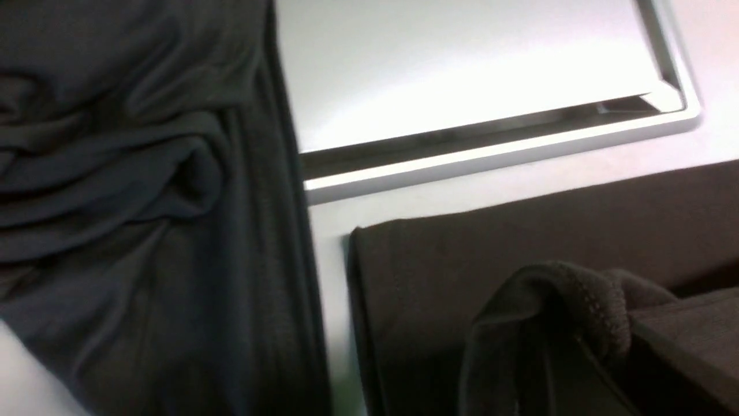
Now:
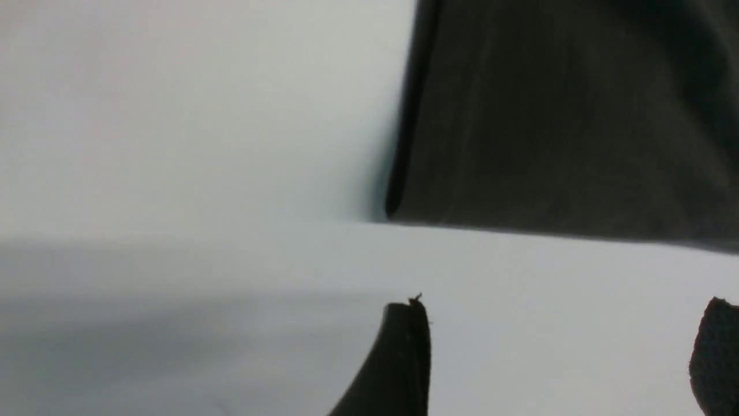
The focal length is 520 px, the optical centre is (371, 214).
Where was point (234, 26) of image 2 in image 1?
out of view
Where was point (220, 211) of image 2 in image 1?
out of view
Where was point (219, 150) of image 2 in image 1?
out of view
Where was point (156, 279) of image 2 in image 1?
out of view
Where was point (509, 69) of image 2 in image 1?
out of view
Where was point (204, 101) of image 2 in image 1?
out of view
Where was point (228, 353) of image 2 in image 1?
out of view
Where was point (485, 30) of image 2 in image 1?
out of view
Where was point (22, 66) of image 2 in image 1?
out of view
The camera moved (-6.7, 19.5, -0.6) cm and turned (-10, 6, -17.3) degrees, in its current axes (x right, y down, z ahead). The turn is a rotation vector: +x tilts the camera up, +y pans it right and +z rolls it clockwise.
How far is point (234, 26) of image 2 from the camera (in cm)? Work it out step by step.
In image 1: out of view, so can't triangulate
Depth by eye: about 20.6 cm
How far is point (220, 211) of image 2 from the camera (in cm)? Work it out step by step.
In image 1: out of view, so can't triangulate
Depth by eye: about 21.2 cm
